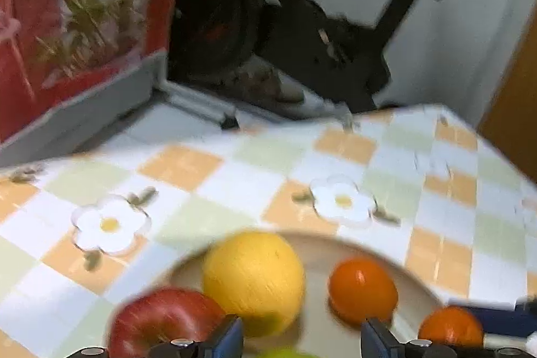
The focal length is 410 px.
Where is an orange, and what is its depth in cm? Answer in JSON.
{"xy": [361, 289], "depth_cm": 22.3}
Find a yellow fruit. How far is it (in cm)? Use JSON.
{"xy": [252, 272], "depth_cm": 18.9}
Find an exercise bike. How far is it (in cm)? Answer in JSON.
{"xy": [224, 19], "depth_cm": 106.3}
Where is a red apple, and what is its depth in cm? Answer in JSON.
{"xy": [166, 313], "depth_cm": 15.5}
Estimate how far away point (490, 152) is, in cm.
42.9
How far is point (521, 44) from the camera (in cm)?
59.2
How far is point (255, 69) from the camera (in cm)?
126.7
